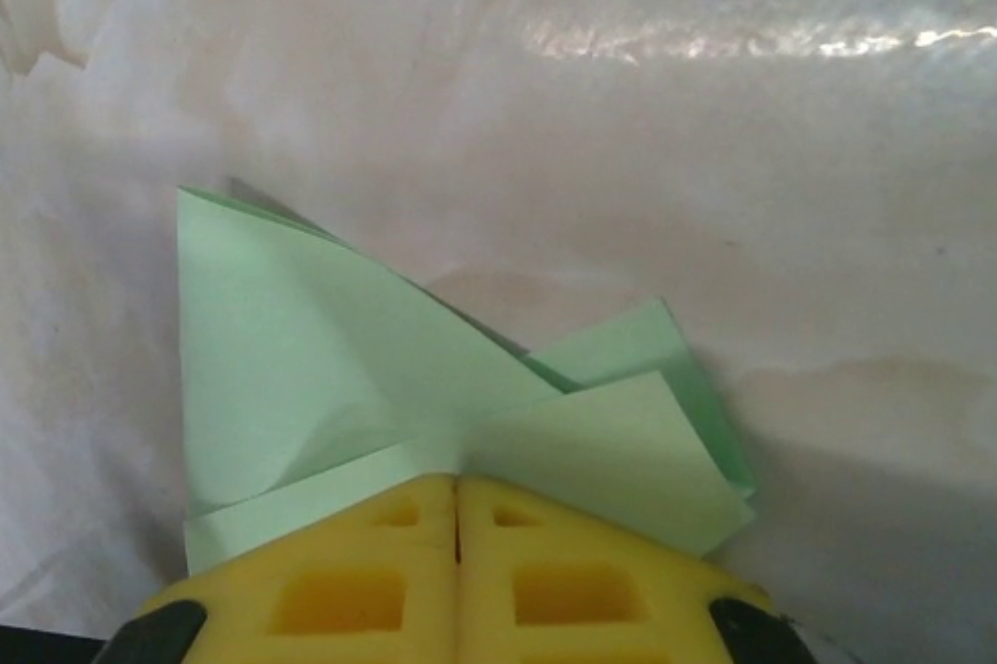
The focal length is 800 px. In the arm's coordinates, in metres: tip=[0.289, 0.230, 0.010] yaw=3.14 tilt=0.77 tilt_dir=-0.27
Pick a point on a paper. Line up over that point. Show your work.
Paper: pixel (327, 351)
Going straight down, the gripper lands at: (465, 510)
Error right in the image ≈ -0.022 m
Error up in the image ≈ 0.015 m
Image right, in the arm's axes = (cos(yaw), sin(yaw)) = (cos(3.14), sin(3.14)) = (-1.000, 0.002)
Image up, in the arm's axes = (-sin(yaw), cos(yaw)) = (-0.002, -1.000)
Move = error right × image right + error up × image up = -0.022 × (-1.000, 0.002) + 0.015 × (-0.002, -1.000) = (0.022, -0.015) m
Target = tip + move = (0.289, 0.230) + (0.022, -0.015) = (0.311, 0.215) m
Distance to move = √(0.022² + (-0.015)²) = 0.027 m
Already lined up (within 0.02 m)? 0.027 ≥ 0.02, so no
